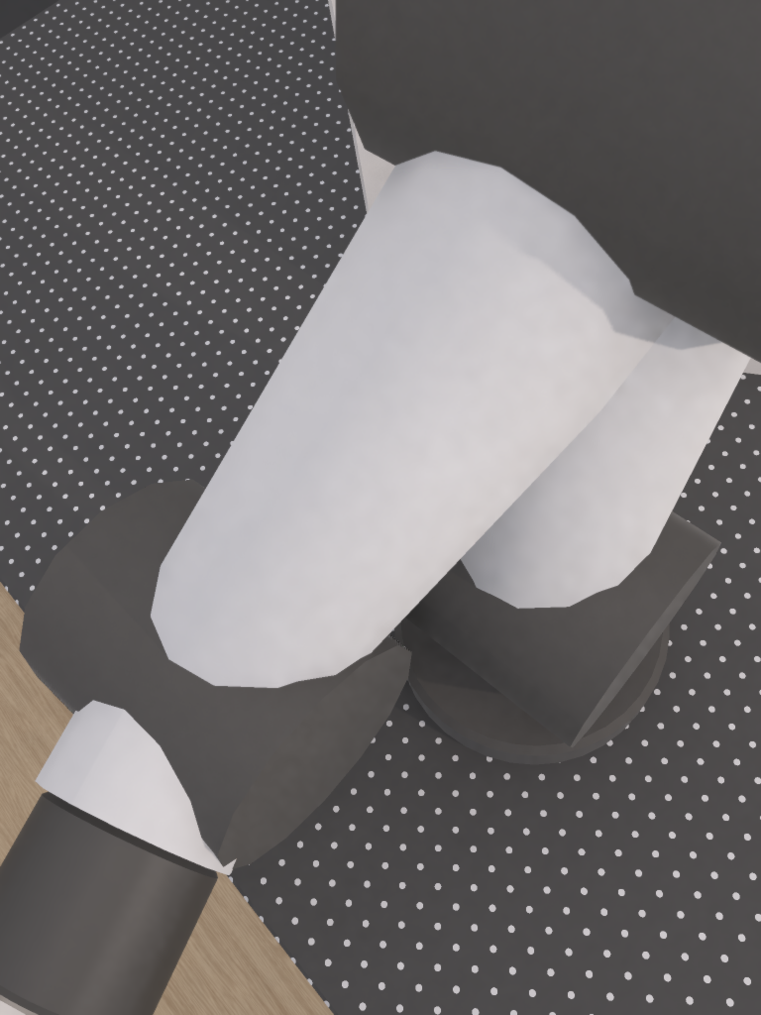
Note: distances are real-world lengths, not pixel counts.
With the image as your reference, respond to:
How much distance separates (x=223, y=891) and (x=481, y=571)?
101.7 cm

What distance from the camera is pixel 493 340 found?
0.655 feet

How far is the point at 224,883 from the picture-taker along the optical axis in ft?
3.891

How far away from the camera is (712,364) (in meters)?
0.224

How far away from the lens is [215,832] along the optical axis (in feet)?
0.986

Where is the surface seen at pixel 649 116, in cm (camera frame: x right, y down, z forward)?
(4.7, -6.9, 15.2)

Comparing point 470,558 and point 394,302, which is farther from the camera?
point 470,558

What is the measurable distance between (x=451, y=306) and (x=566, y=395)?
0.037 metres

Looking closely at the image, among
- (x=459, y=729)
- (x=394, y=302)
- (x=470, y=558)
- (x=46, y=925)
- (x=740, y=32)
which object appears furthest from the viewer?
(x=459, y=729)

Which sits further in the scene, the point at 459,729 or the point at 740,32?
the point at 459,729

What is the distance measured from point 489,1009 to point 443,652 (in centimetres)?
16.7

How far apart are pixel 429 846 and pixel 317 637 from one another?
0.697ft

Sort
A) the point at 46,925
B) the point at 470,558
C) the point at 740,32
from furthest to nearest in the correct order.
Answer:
1. the point at 470,558
2. the point at 46,925
3. the point at 740,32

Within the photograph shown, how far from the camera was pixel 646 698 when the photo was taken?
427 millimetres

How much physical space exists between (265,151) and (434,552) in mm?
517

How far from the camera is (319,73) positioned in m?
0.701

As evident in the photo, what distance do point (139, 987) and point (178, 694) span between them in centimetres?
10.0

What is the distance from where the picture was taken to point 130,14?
76.4 cm

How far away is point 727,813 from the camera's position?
0.429m

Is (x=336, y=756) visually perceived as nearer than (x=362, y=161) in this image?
Yes

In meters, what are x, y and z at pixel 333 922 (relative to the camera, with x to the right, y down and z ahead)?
(-0.023, 0.206, 0.429)

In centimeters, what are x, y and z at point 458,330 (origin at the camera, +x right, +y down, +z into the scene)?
(1.8, -4.1, 20.2)

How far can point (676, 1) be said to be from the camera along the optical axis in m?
0.144
